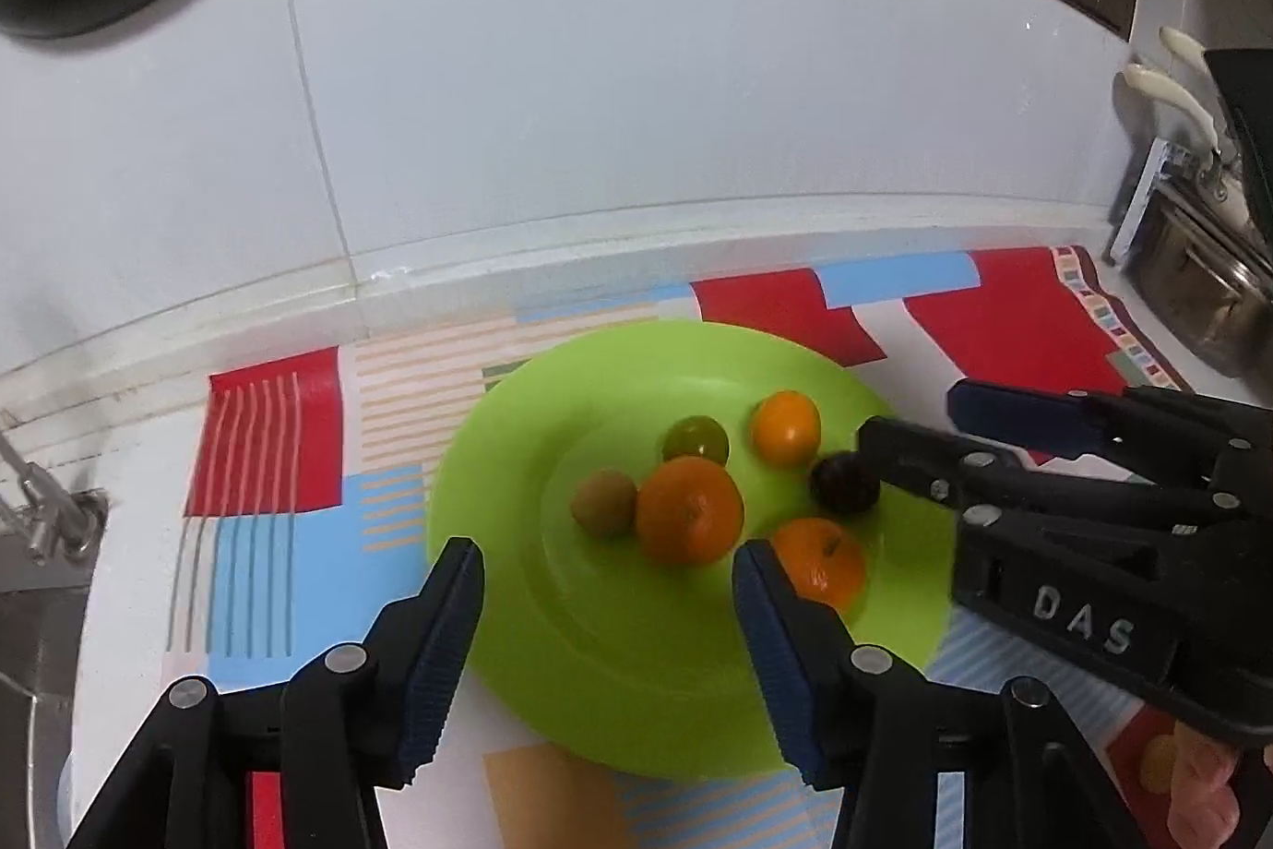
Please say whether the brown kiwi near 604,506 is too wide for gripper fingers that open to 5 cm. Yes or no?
No.
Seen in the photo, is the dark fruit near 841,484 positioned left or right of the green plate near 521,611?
right
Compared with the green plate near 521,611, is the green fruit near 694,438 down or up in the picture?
up
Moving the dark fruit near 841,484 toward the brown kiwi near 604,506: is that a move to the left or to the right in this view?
left
